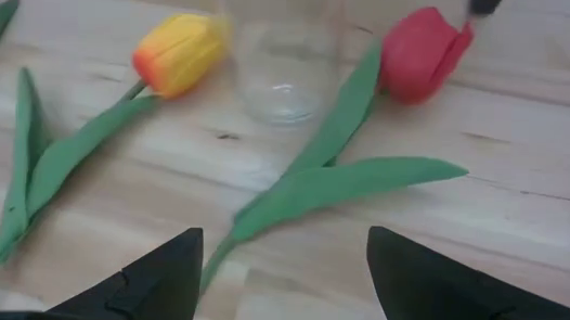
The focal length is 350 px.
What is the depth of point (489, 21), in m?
0.179
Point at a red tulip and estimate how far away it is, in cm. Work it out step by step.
Position in the image: (424, 54)
Endpoints: (392, 97), (442, 17)
Span in the image = √((442 − 392)² + (97 − 17)²) = 94 px
Real span ≈ 3.8 cm
Distance = focal length × real span / span in the image = 350 × 3.8 / 94 = 14.1 cm
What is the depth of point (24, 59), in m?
0.209
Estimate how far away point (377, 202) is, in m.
0.159
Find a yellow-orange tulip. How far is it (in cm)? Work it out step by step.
Position in the image: (178, 50)
Endpoints: (159, 23), (206, 74)
Span in the image = √((206 − 159)² + (74 − 23)²) = 69 px
Real span ≈ 3.2 cm
Distance = focal length × real span / span in the image = 350 × 3.2 / 69 = 16.2 cm
